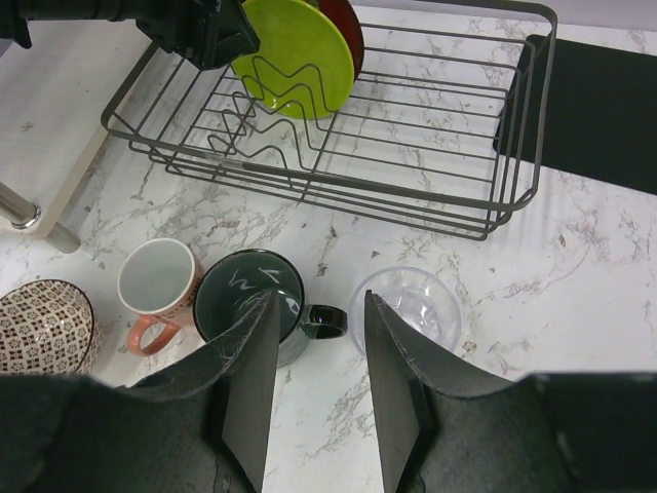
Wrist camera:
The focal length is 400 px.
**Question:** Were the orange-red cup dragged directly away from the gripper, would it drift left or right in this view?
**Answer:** Left.

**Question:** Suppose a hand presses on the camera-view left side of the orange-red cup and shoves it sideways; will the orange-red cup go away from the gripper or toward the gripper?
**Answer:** Toward the gripper.

